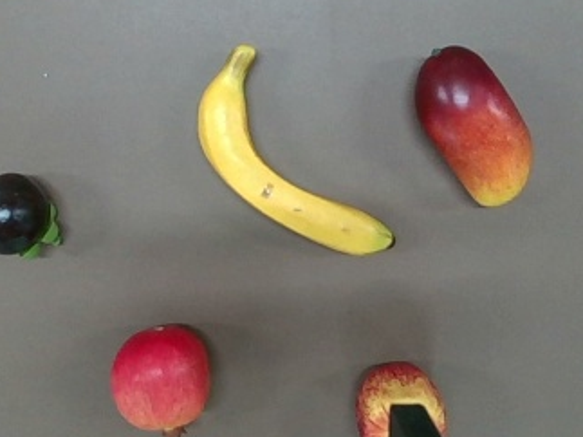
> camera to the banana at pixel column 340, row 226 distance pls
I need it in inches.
20.3 inches.
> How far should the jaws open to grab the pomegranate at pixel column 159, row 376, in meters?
Maybe 0.075 meters.
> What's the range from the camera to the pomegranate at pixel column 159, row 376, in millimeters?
514 millimeters or so.
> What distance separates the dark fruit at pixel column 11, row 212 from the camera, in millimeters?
Roughly 520 millimeters.
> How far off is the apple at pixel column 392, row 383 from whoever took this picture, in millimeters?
The camera is 523 millimeters from the apple at pixel column 392, row 383.
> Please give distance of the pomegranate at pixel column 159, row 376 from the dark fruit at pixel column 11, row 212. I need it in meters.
That's roughly 0.164 meters.
